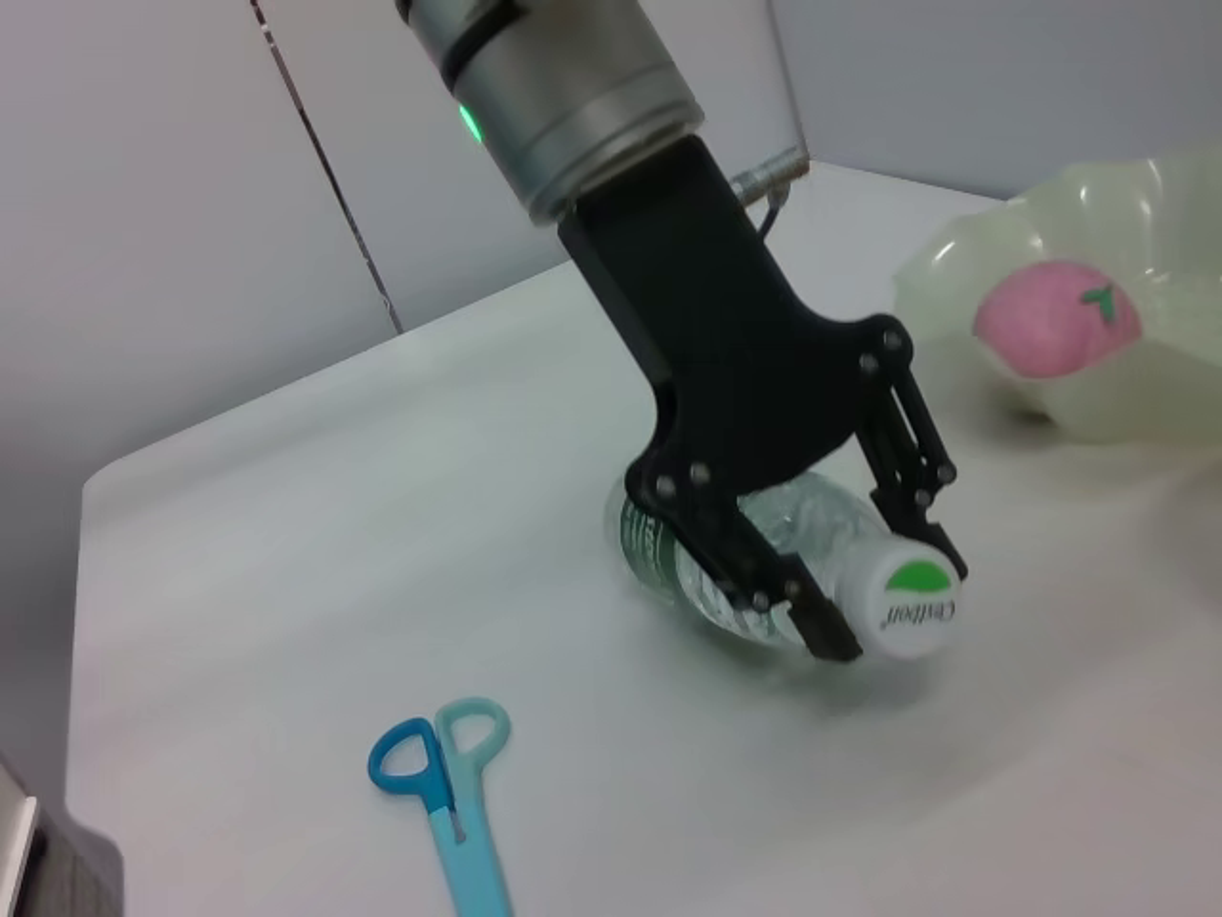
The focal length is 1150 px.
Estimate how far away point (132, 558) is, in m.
0.676
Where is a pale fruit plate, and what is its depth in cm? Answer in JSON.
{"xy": [1146, 201], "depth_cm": 56.8}
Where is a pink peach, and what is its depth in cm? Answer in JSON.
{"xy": [1049, 316], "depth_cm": 47.6}
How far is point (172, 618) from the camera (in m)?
0.601
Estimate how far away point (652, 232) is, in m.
0.302
